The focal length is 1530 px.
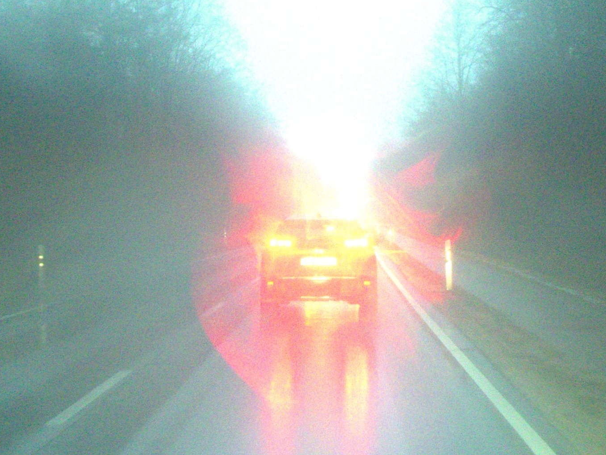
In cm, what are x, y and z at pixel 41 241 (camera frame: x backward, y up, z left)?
(-3243, -29, 553)

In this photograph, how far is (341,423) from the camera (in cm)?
2148

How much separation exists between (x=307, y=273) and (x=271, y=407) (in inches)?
77.3

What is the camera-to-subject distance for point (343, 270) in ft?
70.9

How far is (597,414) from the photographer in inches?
474

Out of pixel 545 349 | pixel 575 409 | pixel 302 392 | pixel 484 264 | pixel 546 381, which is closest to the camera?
pixel 575 409

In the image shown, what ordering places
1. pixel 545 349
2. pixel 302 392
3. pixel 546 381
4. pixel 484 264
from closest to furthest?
pixel 546 381, pixel 545 349, pixel 302 392, pixel 484 264

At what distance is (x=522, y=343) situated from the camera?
18.8 metres

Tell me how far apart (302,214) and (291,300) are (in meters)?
1.22

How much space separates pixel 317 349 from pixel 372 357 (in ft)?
2.63

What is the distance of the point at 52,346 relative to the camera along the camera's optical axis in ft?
106

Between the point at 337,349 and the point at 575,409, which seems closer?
the point at 575,409

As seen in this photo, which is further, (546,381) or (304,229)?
(304,229)

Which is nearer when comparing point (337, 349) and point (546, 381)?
point (546, 381)

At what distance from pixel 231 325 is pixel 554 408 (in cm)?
950

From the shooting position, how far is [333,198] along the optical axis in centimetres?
2166

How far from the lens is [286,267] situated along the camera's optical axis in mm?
21717

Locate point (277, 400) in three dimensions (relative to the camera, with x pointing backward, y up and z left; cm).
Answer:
(-2147, -242, 36)

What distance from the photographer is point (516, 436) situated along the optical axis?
10868 millimetres

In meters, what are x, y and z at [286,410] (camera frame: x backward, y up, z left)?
(-21.53, -2.56, 0.23)

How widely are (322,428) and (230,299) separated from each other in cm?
221

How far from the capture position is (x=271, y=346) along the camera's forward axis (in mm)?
21567

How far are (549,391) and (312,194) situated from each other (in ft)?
28.4
